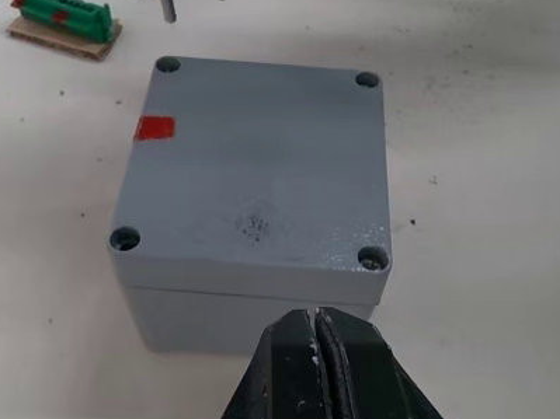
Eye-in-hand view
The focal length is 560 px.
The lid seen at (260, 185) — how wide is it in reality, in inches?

2.7 in.

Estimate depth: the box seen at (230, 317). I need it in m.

0.156 m.

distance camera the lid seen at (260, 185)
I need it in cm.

14.7 cm.

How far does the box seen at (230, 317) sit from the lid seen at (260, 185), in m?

0.038 m.

